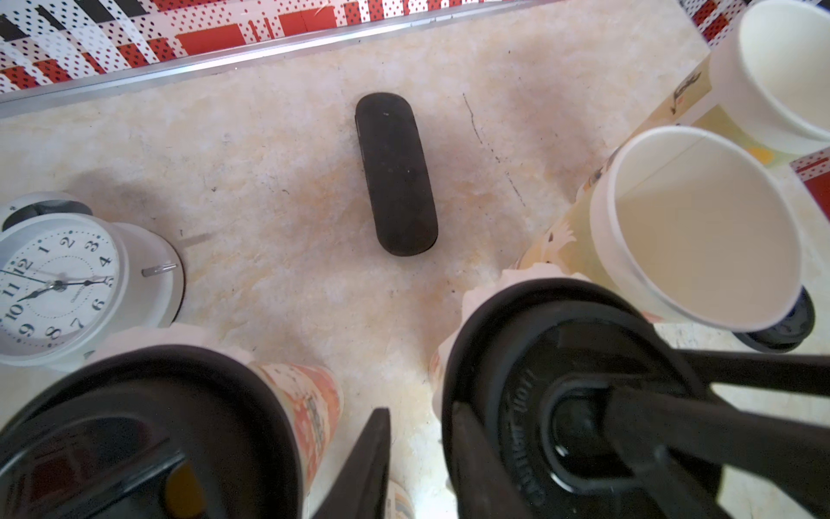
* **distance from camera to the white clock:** 9 in
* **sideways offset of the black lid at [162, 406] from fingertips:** Left: 3 in
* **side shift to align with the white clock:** Left: 10 in
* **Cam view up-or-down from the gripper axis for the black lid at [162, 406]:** Up
